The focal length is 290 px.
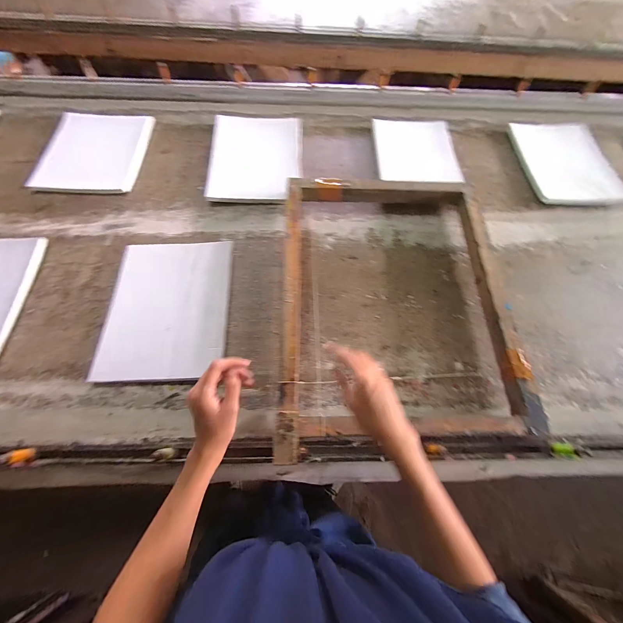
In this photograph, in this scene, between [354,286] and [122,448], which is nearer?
[122,448]

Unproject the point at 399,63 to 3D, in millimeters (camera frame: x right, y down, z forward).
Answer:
(316, -893, 1038)

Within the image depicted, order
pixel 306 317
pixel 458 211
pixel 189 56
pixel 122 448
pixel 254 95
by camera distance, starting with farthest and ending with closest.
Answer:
1. pixel 189 56
2. pixel 254 95
3. pixel 458 211
4. pixel 306 317
5. pixel 122 448

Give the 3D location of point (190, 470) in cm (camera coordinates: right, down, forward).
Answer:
(-14.4, 18.9, 35.3)

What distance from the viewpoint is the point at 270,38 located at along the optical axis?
3.311 ft

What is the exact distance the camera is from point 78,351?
507 mm

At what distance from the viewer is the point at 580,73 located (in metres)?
1.014

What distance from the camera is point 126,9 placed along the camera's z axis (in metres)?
0.965

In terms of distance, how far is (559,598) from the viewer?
788 mm

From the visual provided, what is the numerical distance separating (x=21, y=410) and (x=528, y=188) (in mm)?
1073

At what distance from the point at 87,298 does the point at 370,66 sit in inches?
46.87

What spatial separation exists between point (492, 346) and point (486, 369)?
0.044 m

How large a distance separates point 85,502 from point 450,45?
2.202m

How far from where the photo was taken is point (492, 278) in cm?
53.5

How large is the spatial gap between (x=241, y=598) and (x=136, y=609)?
0.158m

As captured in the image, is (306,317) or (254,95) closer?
(306,317)

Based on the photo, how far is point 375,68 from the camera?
1.059 meters

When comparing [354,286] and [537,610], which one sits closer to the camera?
[354,286]

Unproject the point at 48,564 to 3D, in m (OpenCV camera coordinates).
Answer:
(-0.966, 0.927, 1.097)

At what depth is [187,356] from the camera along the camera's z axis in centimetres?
50.1

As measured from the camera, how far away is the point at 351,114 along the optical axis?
791 millimetres

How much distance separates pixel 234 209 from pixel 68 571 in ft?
4.785

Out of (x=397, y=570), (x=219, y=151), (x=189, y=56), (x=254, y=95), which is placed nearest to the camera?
(x=397, y=570)
